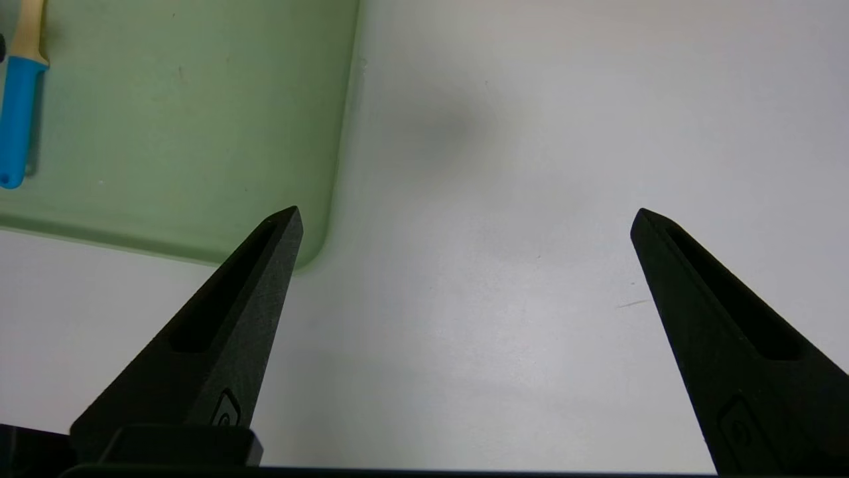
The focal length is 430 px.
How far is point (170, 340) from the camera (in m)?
0.074
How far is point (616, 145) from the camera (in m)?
0.267
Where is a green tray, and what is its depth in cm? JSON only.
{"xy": [187, 127], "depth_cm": 26.8}
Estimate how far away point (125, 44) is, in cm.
26.1
